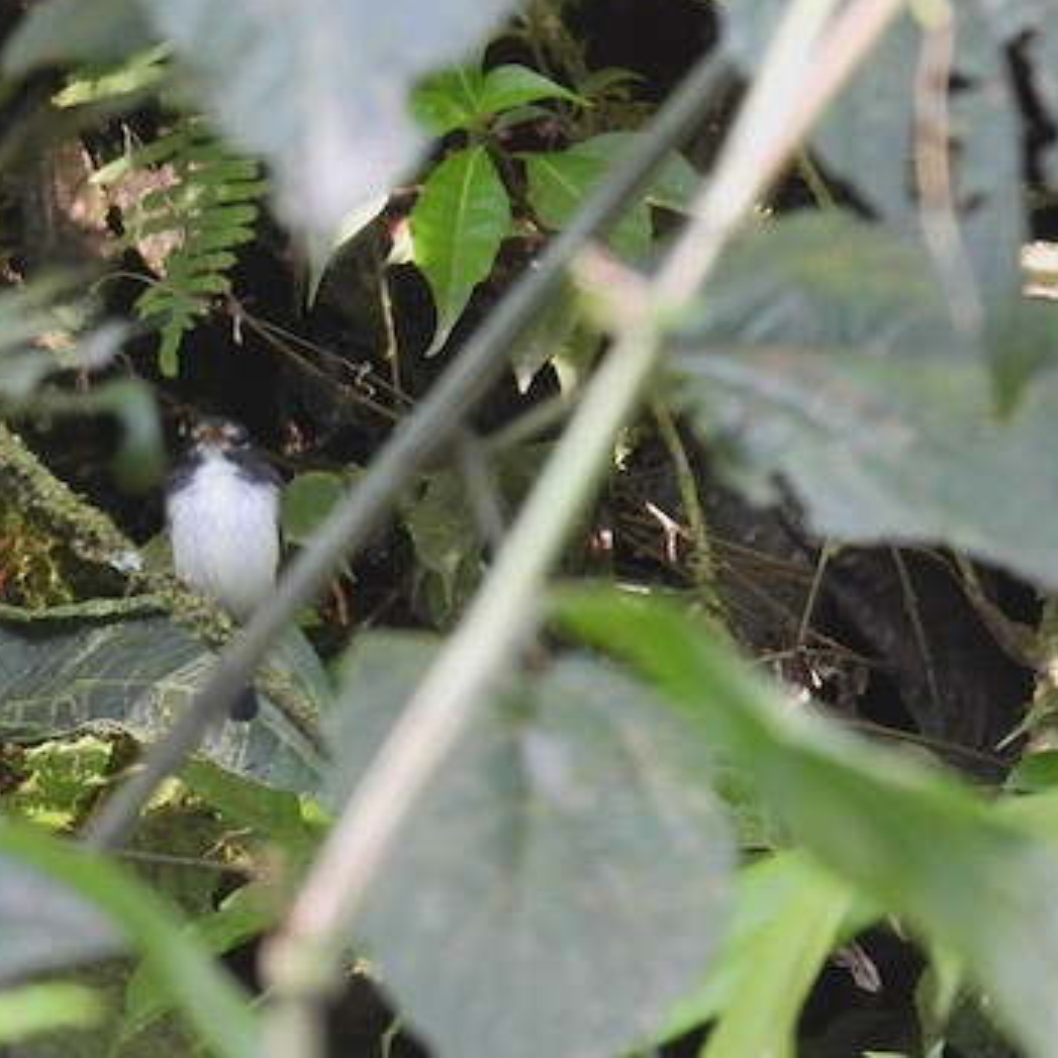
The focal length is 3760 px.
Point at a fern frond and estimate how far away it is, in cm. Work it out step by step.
Pixel: (183, 222)
Opposite edges: (174, 374), (189, 116)
Apparent size = √((189 − 174)² + (374 − 116)²) = 258 px
True size ≈ 10.5 cm
Distance from the camera = focal length × true size ÷ apparent size = 3760 × 10.5 ÷ 258 = 153.0 cm
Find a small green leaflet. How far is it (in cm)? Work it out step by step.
Pixel: (459, 231)
Opposite edges: (431, 356), (474, 150)
Apparent size = √((474 − 431)² + (356 − 150)²) = 210 px
True size ≈ 7.9 cm
Distance from the camera = focal length × true size ÷ apparent size = 3760 × 7.9 ÷ 210 = 141.4 cm
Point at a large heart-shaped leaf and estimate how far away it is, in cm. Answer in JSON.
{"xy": [116, 686], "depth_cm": 147.4}
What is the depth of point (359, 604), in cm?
175.1
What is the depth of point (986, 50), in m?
0.77
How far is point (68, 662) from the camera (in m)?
1.50
